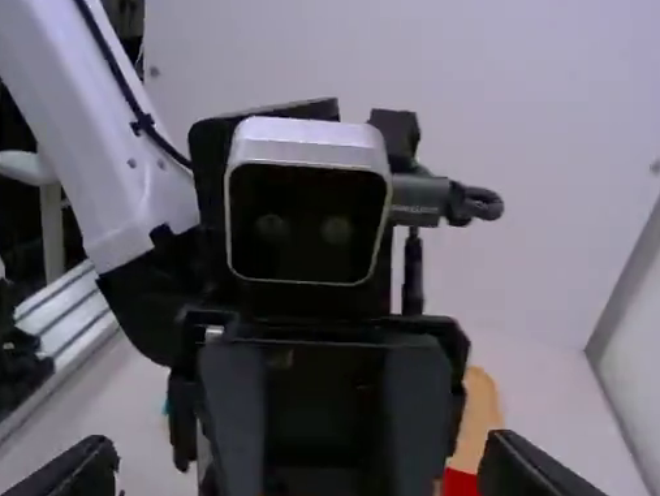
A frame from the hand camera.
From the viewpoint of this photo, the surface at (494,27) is 71 cm away.
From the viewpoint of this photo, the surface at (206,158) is 23 cm away.
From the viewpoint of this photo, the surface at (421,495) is 12 cm away.
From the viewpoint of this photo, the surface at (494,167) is 77 cm away.
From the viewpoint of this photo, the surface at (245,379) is 14 cm away.
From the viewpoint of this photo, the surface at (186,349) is 17 cm away.
